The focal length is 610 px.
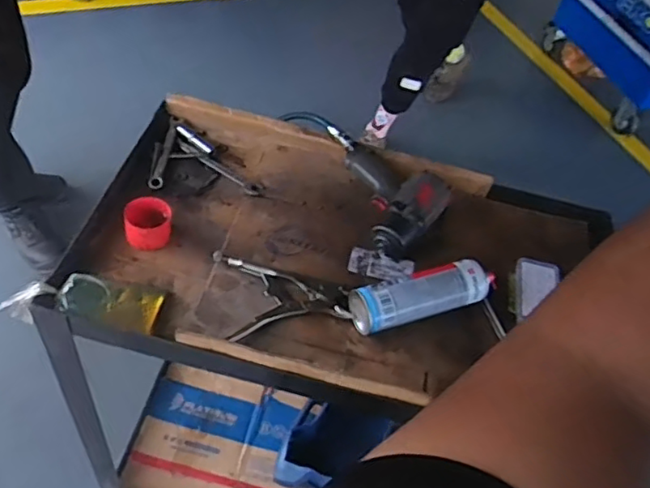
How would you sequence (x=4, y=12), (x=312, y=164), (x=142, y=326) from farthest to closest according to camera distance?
(x=4, y=12) → (x=312, y=164) → (x=142, y=326)

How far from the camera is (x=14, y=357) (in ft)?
5.38

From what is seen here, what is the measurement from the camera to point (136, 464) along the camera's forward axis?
1.42 meters

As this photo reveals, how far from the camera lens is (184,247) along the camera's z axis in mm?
918

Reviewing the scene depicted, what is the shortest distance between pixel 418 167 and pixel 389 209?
5.12 inches

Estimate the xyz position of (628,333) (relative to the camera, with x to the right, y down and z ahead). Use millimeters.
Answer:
(132, 39, 264)

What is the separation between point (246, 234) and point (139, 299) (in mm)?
203

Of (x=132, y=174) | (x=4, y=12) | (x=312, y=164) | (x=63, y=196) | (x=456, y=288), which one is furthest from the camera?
(x=63, y=196)

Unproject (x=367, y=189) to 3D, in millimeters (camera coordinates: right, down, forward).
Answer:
(71, -92, 1021)

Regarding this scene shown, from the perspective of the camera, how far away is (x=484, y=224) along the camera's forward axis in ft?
3.51

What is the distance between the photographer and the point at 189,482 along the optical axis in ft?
4.62

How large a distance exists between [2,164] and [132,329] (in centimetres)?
113.1

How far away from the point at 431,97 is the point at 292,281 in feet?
6.81

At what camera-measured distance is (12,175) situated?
1721 millimetres

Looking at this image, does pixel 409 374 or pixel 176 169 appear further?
pixel 176 169

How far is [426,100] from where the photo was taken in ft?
9.03

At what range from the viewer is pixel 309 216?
3.217 ft

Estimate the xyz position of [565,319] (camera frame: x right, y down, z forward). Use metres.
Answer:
(0.107, 0.034, 0.271)

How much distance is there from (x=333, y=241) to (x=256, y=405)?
77.5 cm

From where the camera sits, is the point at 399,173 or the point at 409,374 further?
the point at 399,173

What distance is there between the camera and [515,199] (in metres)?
1.06

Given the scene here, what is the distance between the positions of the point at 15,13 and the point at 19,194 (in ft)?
1.69

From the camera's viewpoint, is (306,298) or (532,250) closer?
(306,298)
